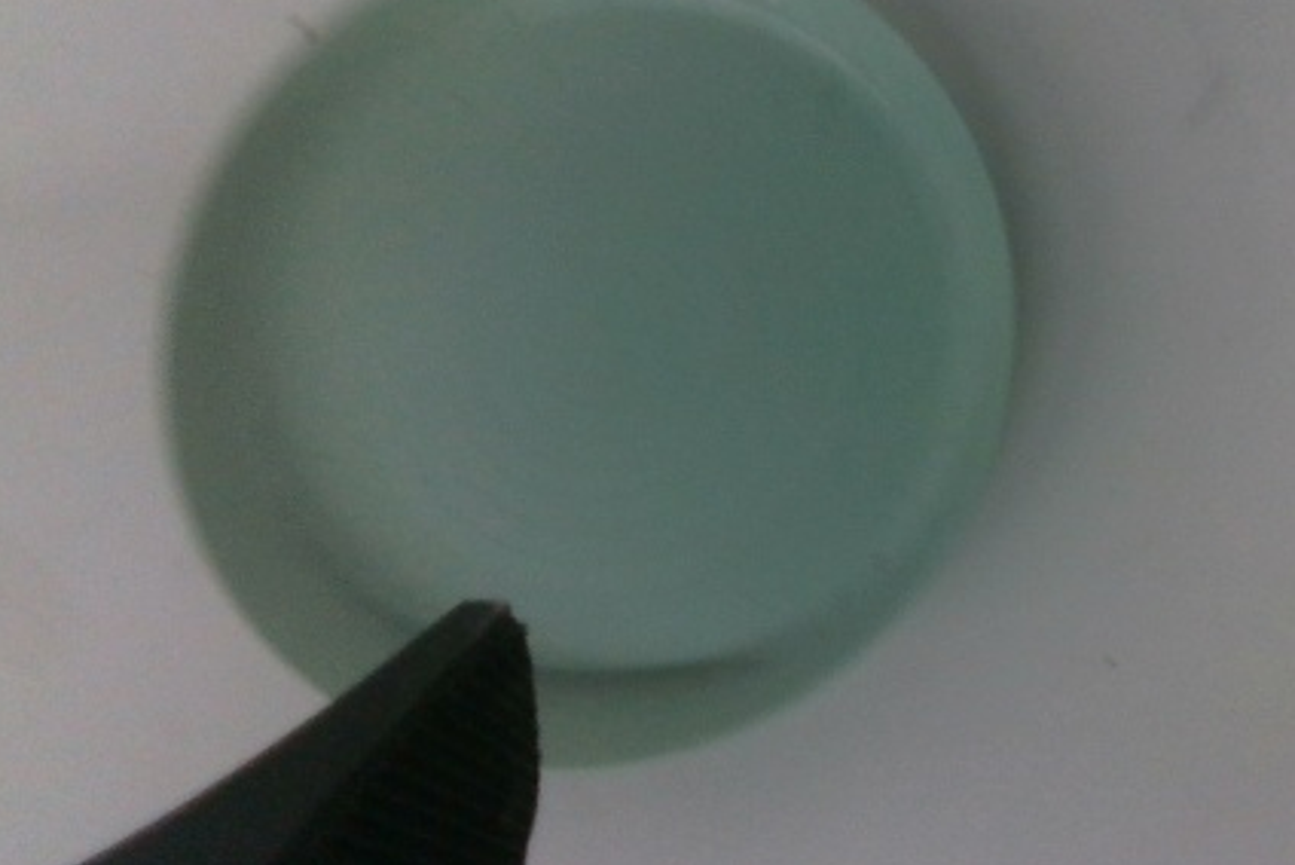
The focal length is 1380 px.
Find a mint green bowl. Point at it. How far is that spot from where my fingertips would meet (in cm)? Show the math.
Where the fingertips would meet: pixel (932, 712), depth ≈ 11.9 cm
Mint green bowl: pixel (594, 359), depth ≈ 31.0 cm
Forward = object depth − fingertip depth = 31.0 − 11.9 = 19.1 cm
Right of the fingertips ≈ -6.4 cm
Down from the fingertips ≈ -2.8 cm
Straight-line distance = √(forward² + right² + down²) = √(19.1² + (-6.4)² + (-2.8)²) = 20.3 cm
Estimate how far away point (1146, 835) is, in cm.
28.2
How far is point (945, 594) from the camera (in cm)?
29.4
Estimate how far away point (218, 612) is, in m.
0.31
